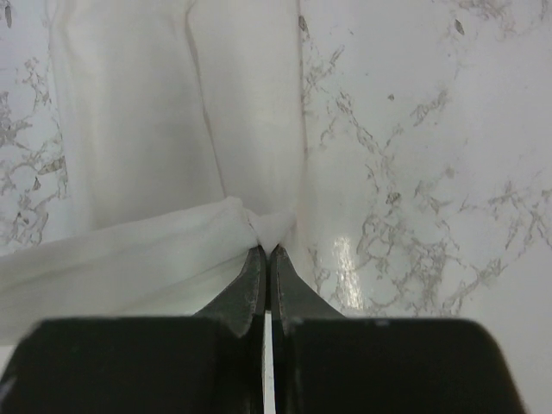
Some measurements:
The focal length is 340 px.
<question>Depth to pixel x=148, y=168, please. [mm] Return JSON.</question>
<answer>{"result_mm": 277}</answer>
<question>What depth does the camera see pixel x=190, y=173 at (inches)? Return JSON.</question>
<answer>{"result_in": 10.9}</answer>
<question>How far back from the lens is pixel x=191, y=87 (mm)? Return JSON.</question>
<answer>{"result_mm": 278}</answer>
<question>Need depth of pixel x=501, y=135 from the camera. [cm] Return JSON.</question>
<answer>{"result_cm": 26.9}</answer>
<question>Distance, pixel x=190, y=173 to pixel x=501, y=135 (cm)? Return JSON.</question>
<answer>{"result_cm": 25.4}</answer>
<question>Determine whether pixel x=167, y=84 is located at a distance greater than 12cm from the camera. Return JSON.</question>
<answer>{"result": true}</answer>
